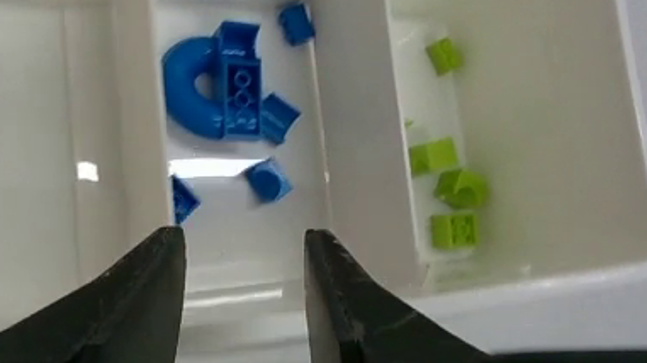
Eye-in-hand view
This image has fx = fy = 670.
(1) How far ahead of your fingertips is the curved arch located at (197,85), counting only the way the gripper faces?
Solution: 11.7 cm more.
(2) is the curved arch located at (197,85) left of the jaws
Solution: Yes
